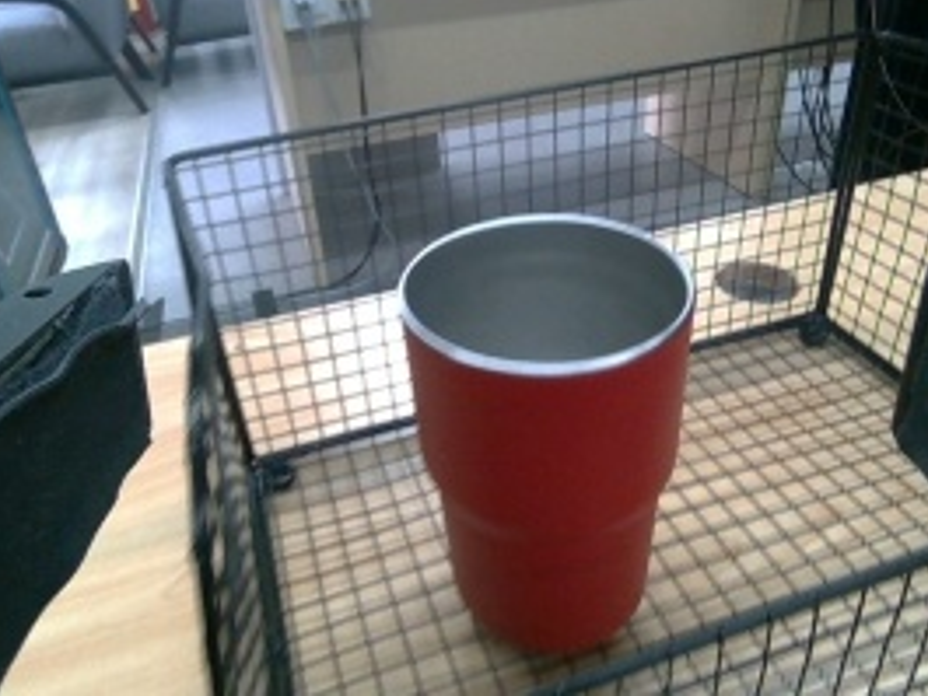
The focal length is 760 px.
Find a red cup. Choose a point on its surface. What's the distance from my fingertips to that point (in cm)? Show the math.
Where the fingertips would meet: at (509, 290), depth ~ 11.2 cm
Red cup: at (548, 299), depth ~ 26.3 cm
Ahead = object depth - fingertip depth = 26.3 - 11.2 = 15.1 cm
Right of the fingertips ~ 2.7 cm
Down from the fingertips ~ 0.6 cm
Total distance = sqrt(ahead**2 + right**2 + down**2) = sqrt(15.1**2 + 2.7**2 + 0.6**2) = 15.4 cm
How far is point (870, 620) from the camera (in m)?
0.275
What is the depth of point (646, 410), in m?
0.203
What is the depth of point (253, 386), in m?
0.420
